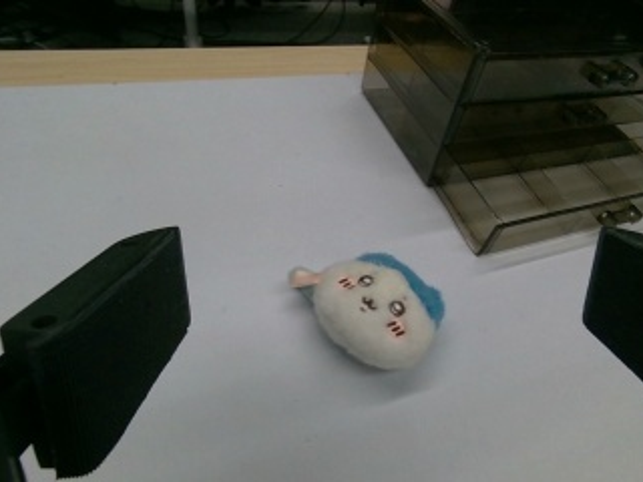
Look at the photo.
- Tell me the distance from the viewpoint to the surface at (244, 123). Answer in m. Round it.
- Somewhere near 0.34 m.
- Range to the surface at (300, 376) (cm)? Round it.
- 21 cm.
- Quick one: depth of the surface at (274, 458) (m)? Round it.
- It's 0.19 m away.
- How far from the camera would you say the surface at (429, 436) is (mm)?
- Looks like 199 mm.
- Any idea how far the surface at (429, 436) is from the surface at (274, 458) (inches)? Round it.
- Looks like 3 in.
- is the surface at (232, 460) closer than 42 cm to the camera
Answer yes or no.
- yes
